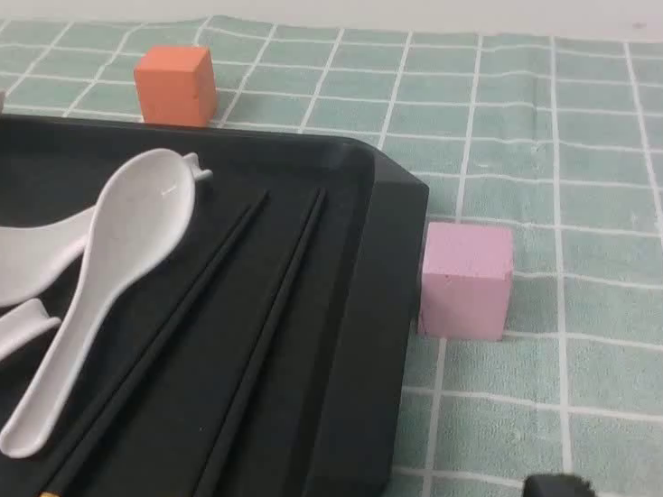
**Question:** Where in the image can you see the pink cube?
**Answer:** <464, 279>

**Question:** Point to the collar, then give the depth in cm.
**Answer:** I'd need a view that shows the collar, and this one doesn't.

